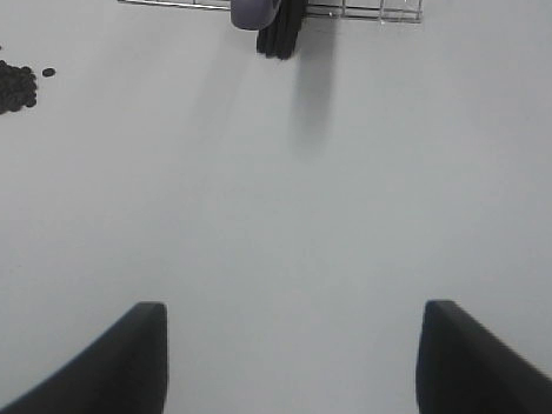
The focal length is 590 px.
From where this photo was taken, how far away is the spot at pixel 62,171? I'd say 45 cm.
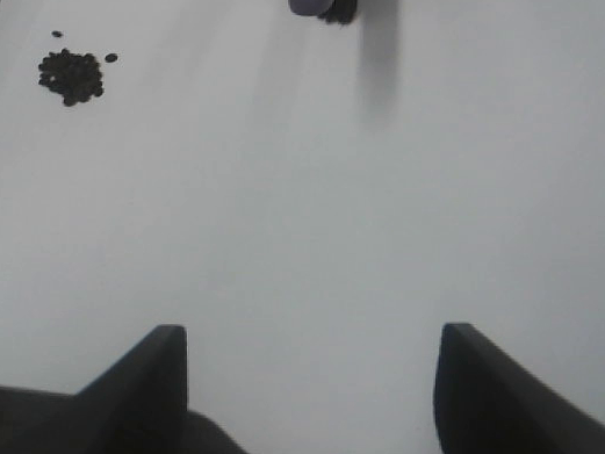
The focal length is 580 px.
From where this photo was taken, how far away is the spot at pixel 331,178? I'd say 42 cm.
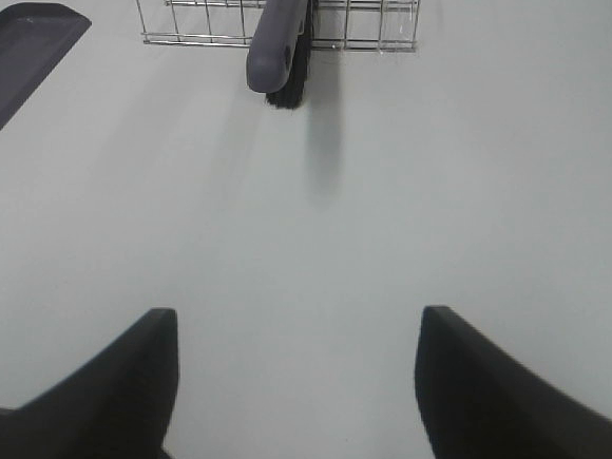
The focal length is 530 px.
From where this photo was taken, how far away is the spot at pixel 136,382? I'd say 9 cm.
